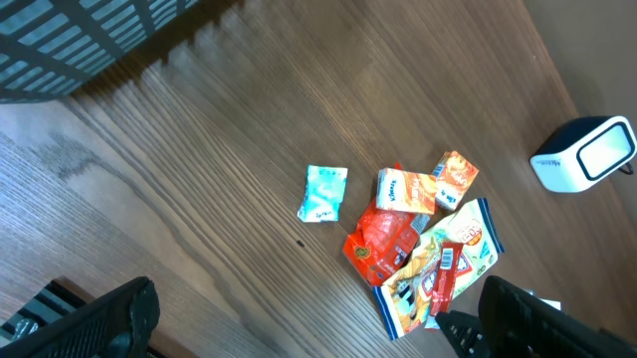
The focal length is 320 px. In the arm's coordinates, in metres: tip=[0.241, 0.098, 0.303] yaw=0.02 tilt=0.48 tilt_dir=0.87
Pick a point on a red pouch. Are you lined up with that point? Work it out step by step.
Red pouch: pixel (383, 239)
Spot straight below the gripper: (234, 182)
Error right in the image ≈ 0.189 m
Error up in the image ≈ -0.079 m
Image right, in the arm's axes = (cos(yaw), sin(yaw)) = (cos(0.02), sin(0.02)) = (1.000, 0.020)
Image up, in the arm's axes = (-sin(yaw), cos(yaw)) = (-0.020, 1.000)
Move = error right × image right + error up × image up = 0.189 × (1.000, 0.020) + (-0.079) × (-0.020, 1.000) = (0.191, -0.075) m
New position = tip + move = (0.241, 0.098) + (0.191, -0.075) = (0.432, 0.023) m
Length of the move = √(0.191² + (-0.075)²) = 0.205 m
Lined up (within 0.02 m)? 0.205 ≥ 0.02, so no
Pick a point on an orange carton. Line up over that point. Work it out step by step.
Orange carton: pixel (454, 172)
Spot straight below the gripper: (234, 182)
Error right in the image ≈ 0.308 m
Error up in the image ≈ 0.008 m
Image right, in the arm's axes = (cos(yaw), sin(yaw)) = (cos(0.02), sin(0.02)) = (1.000, 0.020)
Image up, in the arm's axes = (-sin(yaw), cos(yaw)) = (-0.020, 1.000)
Move = error right × image right + error up × image up = 0.308 × (1.000, 0.020) + 0.008 × (-0.020, 1.000) = (0.308, 0.014) m
New position = tip + move = (0.241, 0.098) + (0.308, 0.014) = (0.549, 0.112) m
Length of the move = √(0.308² + 0.014²) = 0.308 m
Already lined up (within 0.02 m)? 0.308 ≥ 0.02, so no
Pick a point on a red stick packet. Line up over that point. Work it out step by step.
Red stick packet: pixel (452, 248)
Spot straight below the gripper: (234, 182)
Error right in the image ≈ 0.306 m
Error up in the image ≈ -0.102 m
Image right, in the arm's axes = (cos(yaw), sin(yaw)) = (cos(0.02), sin(0.02)) = (1.000, 0.020)
Image up, in the arm's axes = (-sin(yaw), cos(yaw)) = (-0.020, 1.000)
Move = error right × image right + error up × image up = 0.306 × (1.000, 0.020) + (-0.102) × (-0.020, 1.000) = (0.308, -0.096) m
New position = tip + move = (0.241, 0.098) + (0.308, -0.096) = (0.549, 0.002) m
Length of the move = √(0.308² + (-0.096)²) = 0.323 m
Already lined up (within 0.02 m)? 0.323 ≥ 0.02, so no
